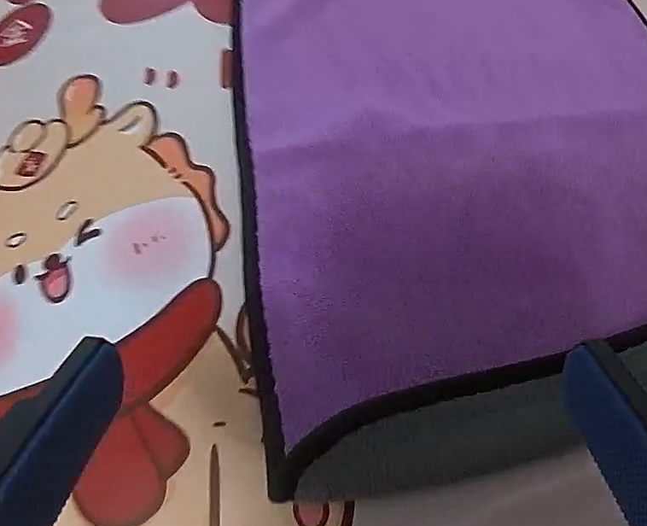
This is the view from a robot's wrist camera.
distance from camera to the purple towel @ (469, 162) = 25.2cm.
the spot at (583, 285) camera range = 22.5cm.
closer one (the spot at (92, 116), the spot at (27, 273)) = The spot at (27, 273).
which nearer the spot at (148, 300) vs the spot at (488, 77) = The spot at (148, 300).
the spot at (217, 130) distance from lens = 26.5cm.
the spot at (142, 33) depth from viewpoint = 29.6cm.
